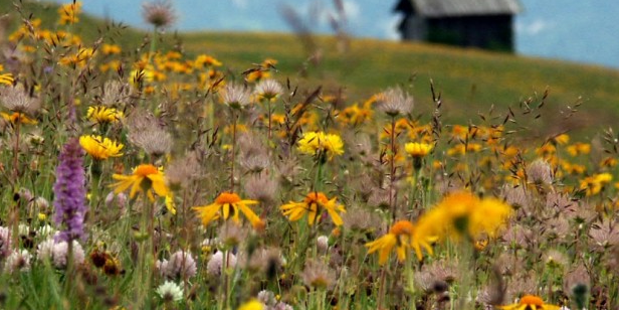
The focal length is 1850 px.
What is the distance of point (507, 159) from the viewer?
9.29 m

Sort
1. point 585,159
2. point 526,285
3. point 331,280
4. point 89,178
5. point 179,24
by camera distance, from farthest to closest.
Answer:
point 585,159 > point 179,24 > point 89,178 > point 526,285 > point 331,280

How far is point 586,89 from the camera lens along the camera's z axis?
76658 millimetres

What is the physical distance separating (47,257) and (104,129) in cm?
270

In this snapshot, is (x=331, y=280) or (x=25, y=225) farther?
(x=25, y=225)

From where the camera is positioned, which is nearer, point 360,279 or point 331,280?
point 331,280

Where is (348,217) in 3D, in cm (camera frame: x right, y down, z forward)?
(14, 22, 661)

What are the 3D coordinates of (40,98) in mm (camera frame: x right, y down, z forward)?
(-1226, -259, 8406)

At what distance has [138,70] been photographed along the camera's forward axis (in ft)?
30.9

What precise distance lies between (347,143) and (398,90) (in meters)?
3.20

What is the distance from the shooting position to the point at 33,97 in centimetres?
911

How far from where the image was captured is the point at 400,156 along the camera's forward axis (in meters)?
8.93

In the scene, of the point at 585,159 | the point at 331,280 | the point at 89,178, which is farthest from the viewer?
the point at 585,159

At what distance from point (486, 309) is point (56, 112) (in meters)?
2.01

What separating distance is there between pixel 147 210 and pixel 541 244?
78.3 inches

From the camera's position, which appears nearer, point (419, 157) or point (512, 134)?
point (419, 157)

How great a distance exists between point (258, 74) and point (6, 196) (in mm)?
2892

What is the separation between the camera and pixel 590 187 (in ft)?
36.0

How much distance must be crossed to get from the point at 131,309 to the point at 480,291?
2.19 meters

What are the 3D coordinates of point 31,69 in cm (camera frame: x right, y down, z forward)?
(-135, -41, 899)

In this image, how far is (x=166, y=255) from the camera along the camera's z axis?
7306 mm

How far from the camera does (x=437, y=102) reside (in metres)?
7.49

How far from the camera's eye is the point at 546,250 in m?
8.15
